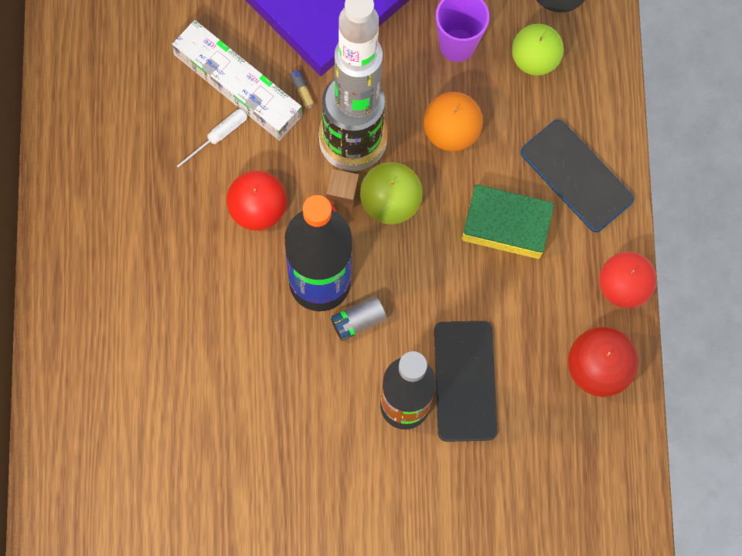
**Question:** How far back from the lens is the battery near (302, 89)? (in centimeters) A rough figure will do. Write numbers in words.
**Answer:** two hundred sixteen centimetres

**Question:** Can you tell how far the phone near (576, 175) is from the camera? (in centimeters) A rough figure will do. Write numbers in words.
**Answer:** two hundred fourteen centimetres

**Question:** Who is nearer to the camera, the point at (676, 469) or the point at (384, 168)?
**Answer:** the point at (384, 168)

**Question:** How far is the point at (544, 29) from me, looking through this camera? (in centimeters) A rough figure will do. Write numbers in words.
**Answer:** two hundred fourteen centimetres

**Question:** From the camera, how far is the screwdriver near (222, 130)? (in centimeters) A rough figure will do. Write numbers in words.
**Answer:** two hundred fourteen centimetres

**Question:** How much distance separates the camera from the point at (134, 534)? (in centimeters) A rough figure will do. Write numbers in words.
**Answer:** two hundred two centimetres

